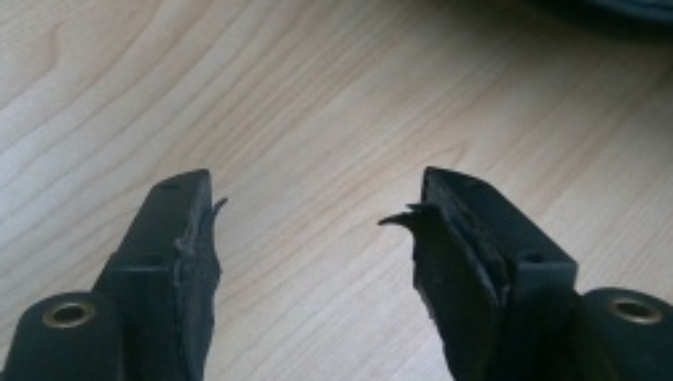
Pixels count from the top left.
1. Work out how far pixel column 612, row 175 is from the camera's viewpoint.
~266 mm.
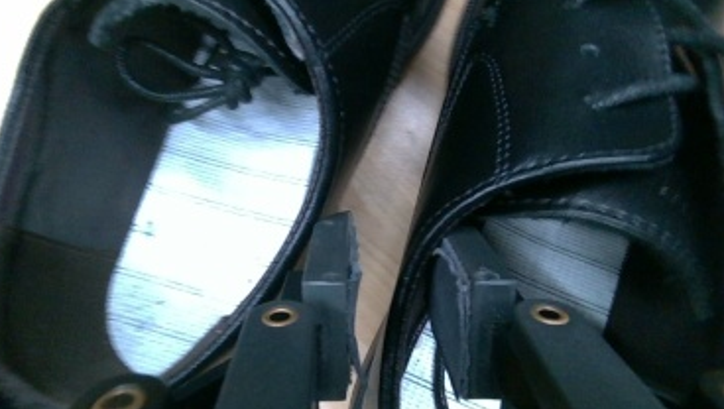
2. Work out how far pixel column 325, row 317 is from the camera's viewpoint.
~73 mm.
